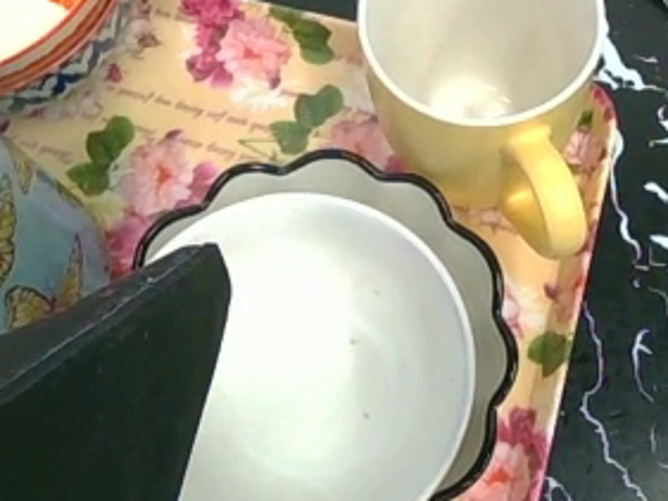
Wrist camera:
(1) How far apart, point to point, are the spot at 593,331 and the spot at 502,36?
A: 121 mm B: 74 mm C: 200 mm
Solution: A
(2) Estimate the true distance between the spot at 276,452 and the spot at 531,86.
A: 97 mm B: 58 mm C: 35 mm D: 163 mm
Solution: D
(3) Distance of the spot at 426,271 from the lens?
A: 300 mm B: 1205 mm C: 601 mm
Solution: A
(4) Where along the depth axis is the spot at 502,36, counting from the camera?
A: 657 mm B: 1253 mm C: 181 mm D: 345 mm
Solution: D
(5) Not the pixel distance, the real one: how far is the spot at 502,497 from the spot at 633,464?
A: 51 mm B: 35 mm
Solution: A
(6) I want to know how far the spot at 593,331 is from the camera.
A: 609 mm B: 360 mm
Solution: B
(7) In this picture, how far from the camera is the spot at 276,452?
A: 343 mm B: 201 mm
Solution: A
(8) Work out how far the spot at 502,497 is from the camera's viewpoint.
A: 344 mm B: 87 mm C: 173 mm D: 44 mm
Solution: A
